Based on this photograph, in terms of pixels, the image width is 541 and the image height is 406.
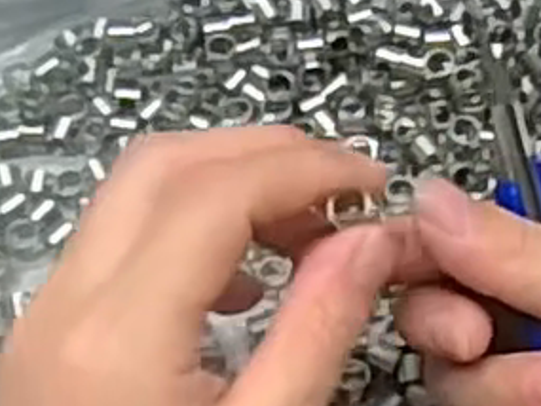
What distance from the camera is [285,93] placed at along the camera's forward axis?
403mm

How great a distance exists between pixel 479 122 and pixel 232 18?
8.8cm

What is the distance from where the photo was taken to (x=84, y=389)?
9.50 inches

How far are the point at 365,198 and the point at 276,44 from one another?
15.1 cm

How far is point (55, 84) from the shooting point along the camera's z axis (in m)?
0.407

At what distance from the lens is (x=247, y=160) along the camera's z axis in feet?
0.845

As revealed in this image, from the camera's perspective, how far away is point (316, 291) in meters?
0.258

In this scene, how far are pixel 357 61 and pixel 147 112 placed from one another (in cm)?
6.9

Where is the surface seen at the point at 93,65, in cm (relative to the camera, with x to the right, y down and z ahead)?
(-5.6, -4.4, 40.8)

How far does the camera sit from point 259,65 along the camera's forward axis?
0.405 metres

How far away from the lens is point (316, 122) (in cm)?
40.0

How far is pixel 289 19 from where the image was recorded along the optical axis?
41.2 cm

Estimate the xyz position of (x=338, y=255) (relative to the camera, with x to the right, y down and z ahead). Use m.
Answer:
(0.014, 0.011, 0.261)

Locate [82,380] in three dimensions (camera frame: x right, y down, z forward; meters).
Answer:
(-0.035, 0.034, 0.241)

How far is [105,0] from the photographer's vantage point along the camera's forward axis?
1.413 ft
